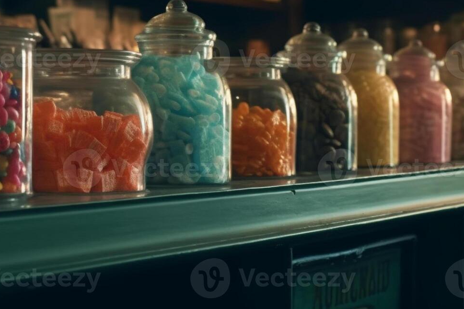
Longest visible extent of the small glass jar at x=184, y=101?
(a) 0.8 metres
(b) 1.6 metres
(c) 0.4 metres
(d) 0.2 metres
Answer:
d
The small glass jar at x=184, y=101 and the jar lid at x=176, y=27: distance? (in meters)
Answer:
0.1 metres.
